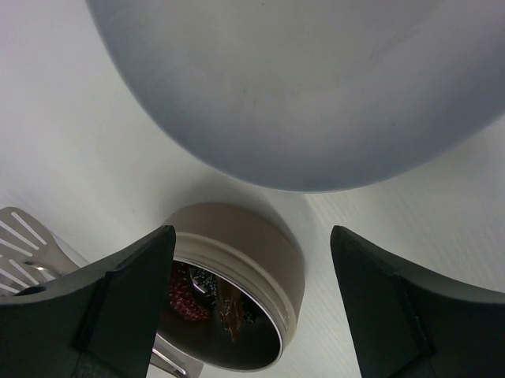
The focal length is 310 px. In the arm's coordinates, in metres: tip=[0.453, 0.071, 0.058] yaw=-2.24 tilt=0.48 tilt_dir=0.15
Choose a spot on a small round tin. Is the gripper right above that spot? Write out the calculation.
Small round tin: at (245, 236)
Where the gripper would land: (279, 187)
Offset right in the picture: about -0.013 m
Offset up in the picture: about -0.023 m
Picture right, in the arm's axes = (cos(yaw), sin(yaw)) = (cos(-2.24), sin(-2.24)) = (-0.620, -0.784)
Picture up, in the arm's axes = (-sin(yaw), cos(yaw)) = (0.784, -0.620)
Move = offset right * picture right + offset up * picture up = -0.013 * (-0.620, -0.784) + (-0.023) * (0.784, -0.620) = (-0.010, 0.024) m
New position = tip + move = (0.453, 0.071) + (-0.010, 0.024) = (0.443, 0.095) m
Distance to move = sqrt((-0.010)^2 + 0.024^2) = 0.026 m
Lined up (within 0.02 m)? 0.026 >= 0.02, so no
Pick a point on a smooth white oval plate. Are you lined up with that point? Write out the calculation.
Smooth white oval plate: at (316, 95)
Where the gripper would land: (279, 187)
Offset right in the picture: about 0.019 m
Offset up in the picture: about 0.058 m
Picture right, in the arm's axes = (cos(yaw), sin(yaw)) = (cos(-2.24), sin(-2.24)) = (-0.620, -0.784)
Picture up, in the arm's axes = (-sin(yaw), cos(yaw)) = (0.784, -0.620)
Move = offset right * picture right + offset up * picture up = 0.019 * (-0.620, -0.784) + 0.058 * (0.784, -0.620) = (0.034, -0.051) m
New position = tip + move = (0.453, 0.071) + (0.034, -0.051) = (0.487, 0.020) m
Distance to move = sqrt(0.034^2 + (-0.051)^2) = 0.061 m
Lined up (within 0.02 m)? 0.061 >= 0.02, so no
